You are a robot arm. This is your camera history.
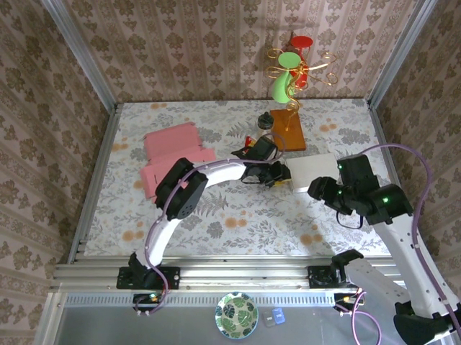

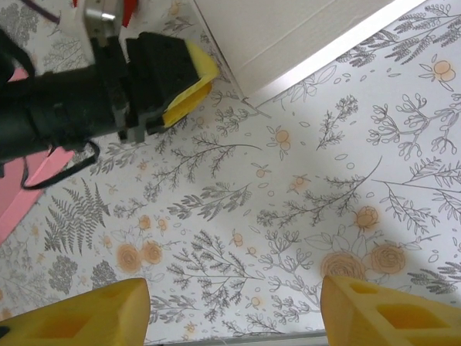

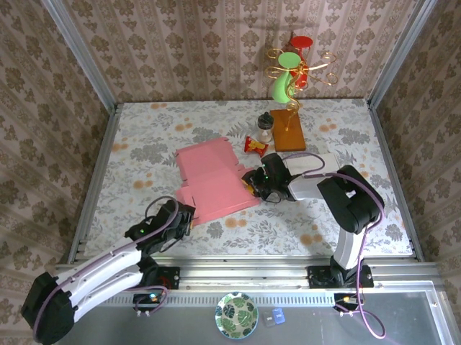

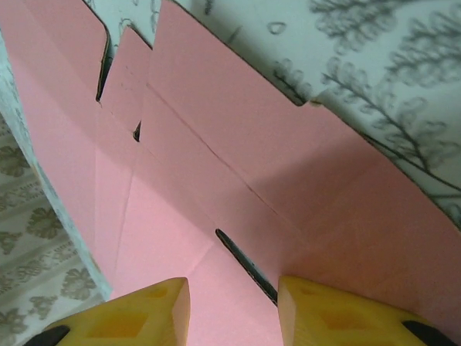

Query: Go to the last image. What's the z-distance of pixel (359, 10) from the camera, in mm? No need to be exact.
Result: About 50 millimetres.
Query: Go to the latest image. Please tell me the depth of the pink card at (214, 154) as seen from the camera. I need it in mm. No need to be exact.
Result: About 88 millimetres.
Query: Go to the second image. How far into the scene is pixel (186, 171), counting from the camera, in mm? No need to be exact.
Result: About 344 millimetres.
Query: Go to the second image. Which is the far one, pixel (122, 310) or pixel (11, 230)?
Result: Pixel (11, 230).
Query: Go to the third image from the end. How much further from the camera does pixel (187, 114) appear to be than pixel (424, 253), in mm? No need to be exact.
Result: About 59 millimetres.
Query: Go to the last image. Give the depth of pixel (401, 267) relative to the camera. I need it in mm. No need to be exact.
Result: About 60 millimetres.
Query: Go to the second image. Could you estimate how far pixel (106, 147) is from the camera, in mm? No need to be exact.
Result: About 395 millimetres.
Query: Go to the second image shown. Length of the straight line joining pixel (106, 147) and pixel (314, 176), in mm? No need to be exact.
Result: About 268 millimetres.
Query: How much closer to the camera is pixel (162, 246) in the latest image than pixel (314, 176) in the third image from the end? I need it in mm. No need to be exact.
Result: 134 millimetres.
